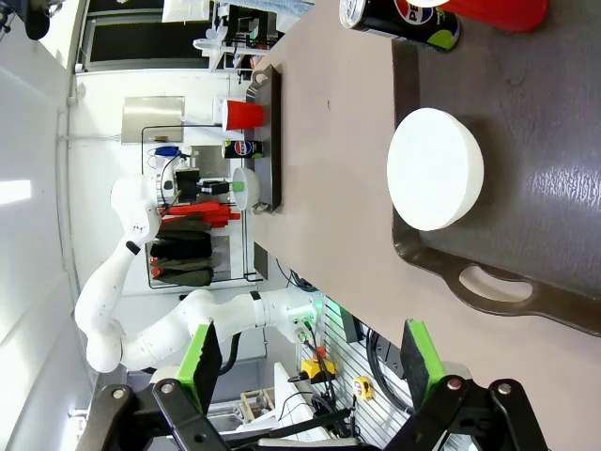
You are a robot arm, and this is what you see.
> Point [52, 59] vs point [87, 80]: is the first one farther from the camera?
Nope.
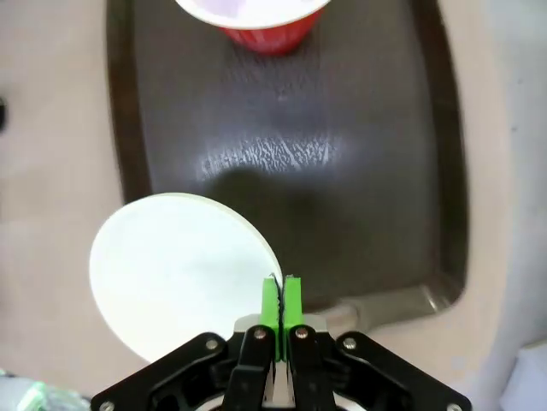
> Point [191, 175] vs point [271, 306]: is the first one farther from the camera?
Yep.
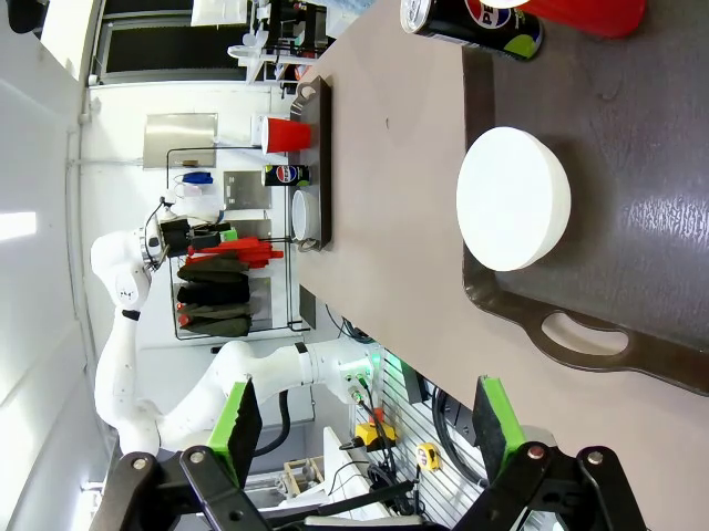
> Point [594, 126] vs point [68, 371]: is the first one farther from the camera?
Nope.
